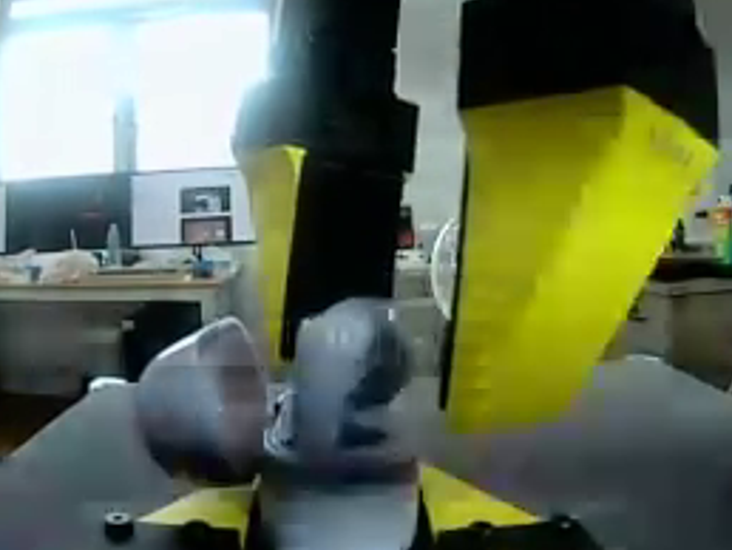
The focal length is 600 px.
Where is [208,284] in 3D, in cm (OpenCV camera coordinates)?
(-54.5, 3.7, 202.6)

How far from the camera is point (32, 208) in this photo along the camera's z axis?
2440mm

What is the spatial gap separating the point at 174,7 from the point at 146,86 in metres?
0.46

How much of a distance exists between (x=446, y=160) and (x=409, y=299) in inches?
31.89

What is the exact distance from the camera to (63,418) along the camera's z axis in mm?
533

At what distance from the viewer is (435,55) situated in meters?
2.81

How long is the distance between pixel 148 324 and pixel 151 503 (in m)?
1.90

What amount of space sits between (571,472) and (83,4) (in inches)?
131.56

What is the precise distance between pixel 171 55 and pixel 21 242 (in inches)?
48.99

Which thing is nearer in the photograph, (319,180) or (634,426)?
(319,180)

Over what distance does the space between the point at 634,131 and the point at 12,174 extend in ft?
11.36

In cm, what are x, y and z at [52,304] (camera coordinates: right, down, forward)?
(-156.5, 16.6, 270.2)

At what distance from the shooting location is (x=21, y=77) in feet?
9.21

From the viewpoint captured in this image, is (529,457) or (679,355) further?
(679,355)

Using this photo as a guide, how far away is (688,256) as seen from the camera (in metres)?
1.69

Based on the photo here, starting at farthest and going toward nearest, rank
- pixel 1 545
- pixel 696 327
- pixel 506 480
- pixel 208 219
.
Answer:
pixel 208 219 > pixel 696 327 > pixel 506 480 > pixel 1 545

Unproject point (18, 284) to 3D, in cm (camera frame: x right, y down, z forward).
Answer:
(-130.5, 5.2, 198.1)

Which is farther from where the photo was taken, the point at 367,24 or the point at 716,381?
the point at 716,381

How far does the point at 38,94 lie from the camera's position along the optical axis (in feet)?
9.27

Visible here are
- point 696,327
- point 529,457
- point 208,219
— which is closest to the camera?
point 529,457

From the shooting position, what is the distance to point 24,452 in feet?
1.43

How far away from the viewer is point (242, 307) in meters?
2.65

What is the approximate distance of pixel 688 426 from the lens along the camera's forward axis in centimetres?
46.0
